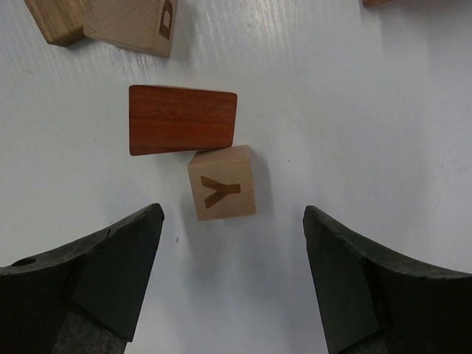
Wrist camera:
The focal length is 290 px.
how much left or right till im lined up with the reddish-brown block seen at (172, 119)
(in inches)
Should be 1.0 in left.
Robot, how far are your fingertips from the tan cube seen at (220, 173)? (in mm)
23 mm in a straight line.
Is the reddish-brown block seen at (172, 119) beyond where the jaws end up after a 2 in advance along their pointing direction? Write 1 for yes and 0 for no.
0
